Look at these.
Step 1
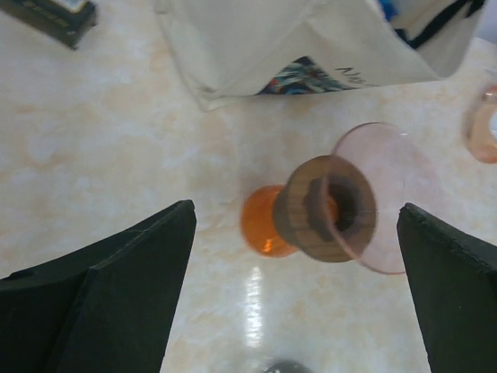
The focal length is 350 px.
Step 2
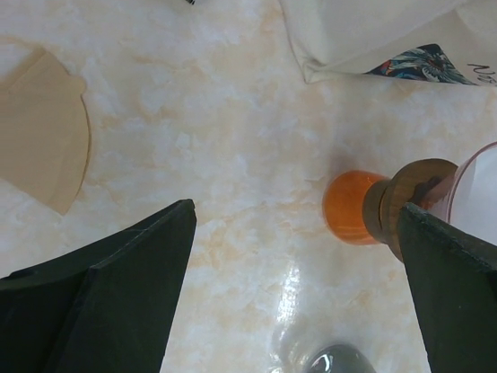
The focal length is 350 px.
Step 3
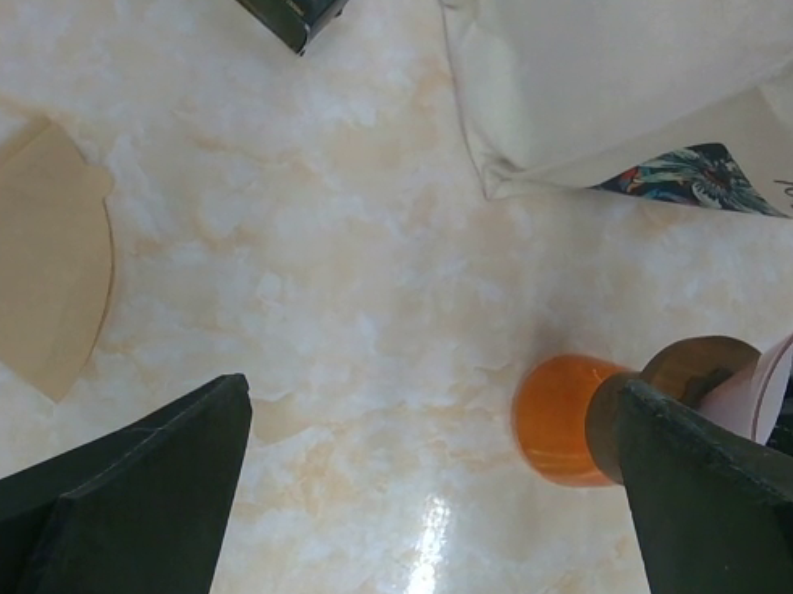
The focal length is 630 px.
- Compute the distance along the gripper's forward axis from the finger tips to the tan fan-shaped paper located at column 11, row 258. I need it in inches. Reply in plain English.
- 6.2 inches from the fingertips.
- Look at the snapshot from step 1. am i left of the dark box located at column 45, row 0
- no
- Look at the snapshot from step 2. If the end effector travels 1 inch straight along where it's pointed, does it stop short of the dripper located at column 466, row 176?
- yes
